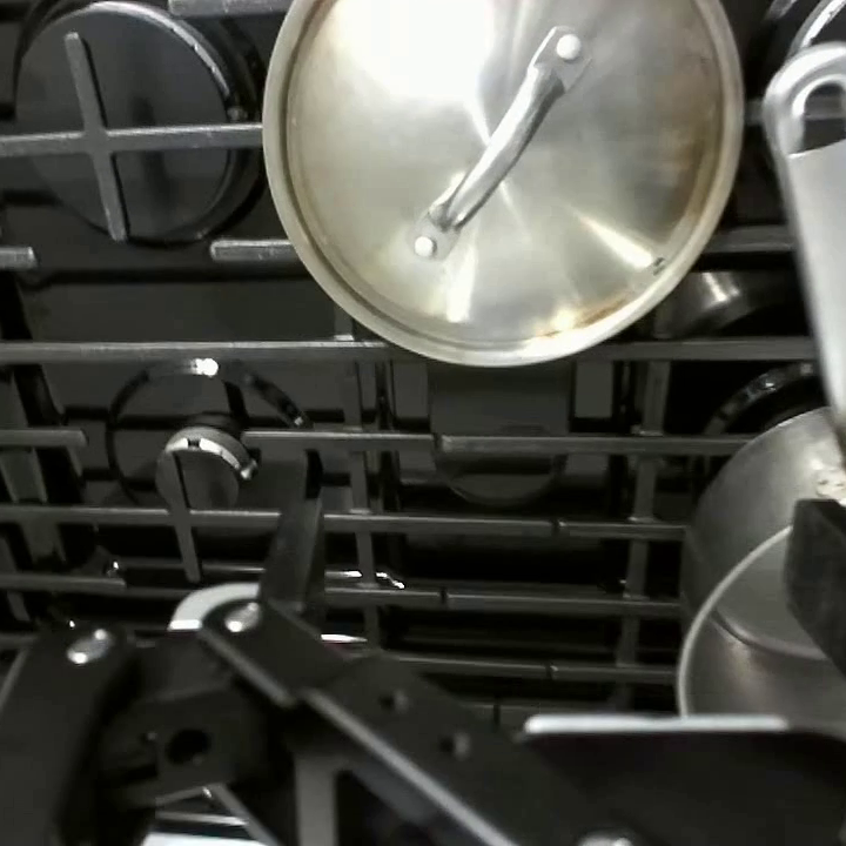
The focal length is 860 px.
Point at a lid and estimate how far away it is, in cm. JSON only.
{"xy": [579, 222], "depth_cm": 37.0}
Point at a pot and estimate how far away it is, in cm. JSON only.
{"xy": [765, 492], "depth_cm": 34.2}
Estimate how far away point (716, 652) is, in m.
0.389
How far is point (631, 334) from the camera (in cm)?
40.4
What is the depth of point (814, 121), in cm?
24.2
